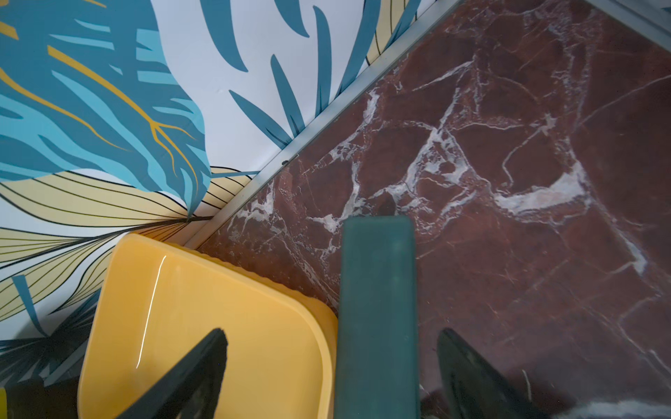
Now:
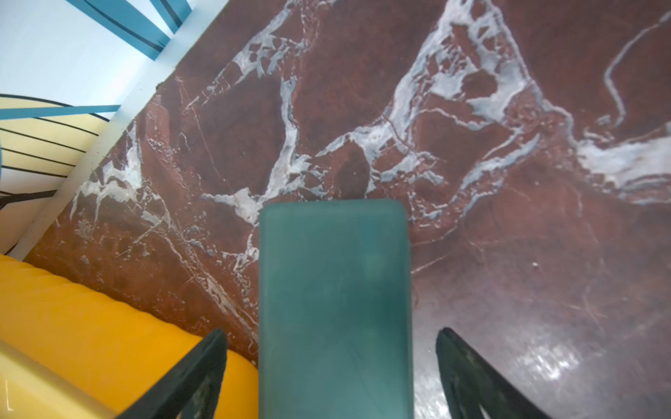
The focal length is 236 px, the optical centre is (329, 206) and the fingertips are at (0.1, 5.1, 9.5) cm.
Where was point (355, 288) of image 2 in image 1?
[387, 255]
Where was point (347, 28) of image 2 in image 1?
[385, 141]
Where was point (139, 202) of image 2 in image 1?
[270, 221]
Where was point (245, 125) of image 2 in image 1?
[332, 183]
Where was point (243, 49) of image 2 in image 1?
[334, 148]
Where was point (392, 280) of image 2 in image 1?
[406, 254]
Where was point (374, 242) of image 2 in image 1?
[399, 235]
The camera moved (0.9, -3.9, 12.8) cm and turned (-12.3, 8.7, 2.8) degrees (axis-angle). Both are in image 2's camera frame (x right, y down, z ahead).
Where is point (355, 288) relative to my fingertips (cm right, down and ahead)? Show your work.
In image 1: (387, 255)
Lens distortion: small
Without the rotation = (387, 255) rotated by (12.3, -8.7, -2.8) degrees = (350, 201)
Disparity in y = 201 - 288 = -87 px
Pixels from centre = 201 - 206 = -5 px
Depth = (focal length * move down - pixels from centre * move ahead) / disparity = (236 * (-3.9) - (-5) * 12.8) / (-87) = (-920.4 - (-64)) / (-87) = -856.4 / (-87) = 9.8 cm
Right of the camera ≈ 1.1 cm
Down from the camera ≈ 3.2 cm
From the fingertips = (right, down, depth) - fingertips = (1.1, 3.2, 9.8) - (0.1, 5.1, 9.5) = (1.0, -1.9, 0.3) cm
Would closing now pinch that exact spot? maybe
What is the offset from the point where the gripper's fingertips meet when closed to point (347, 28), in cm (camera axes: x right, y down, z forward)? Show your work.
In image 1: (385, 141)
Lens distortion: small
Without the rotation = (385, 141) rotated by (12.3, -8.7, -2.8) degrees = (347, 82)
Disparity in y = 82 - 28 = 54 px
Pixels from centre = 82 - 206 = -124 px
Depth = (focal length * move down - pixels from centre * move ahead) / disparity = (236 * (-3.9) - (-124) * 12.8) / 54 = (-920.4 - (-1587.2)) / 54 = 666.8 / 54 = 12.3 cm
Right of the camera ≈ 1.0 cm
Down from the camera ≈ -8.6 cm
From the fingertips = (right, down, depth) - fingertips = (1.0, -8.6, 12.3) - (0.1, 5.1, 9.5) = (0.9, -13.7, 2.8) cm
Would closing now pinch that exact spot? no
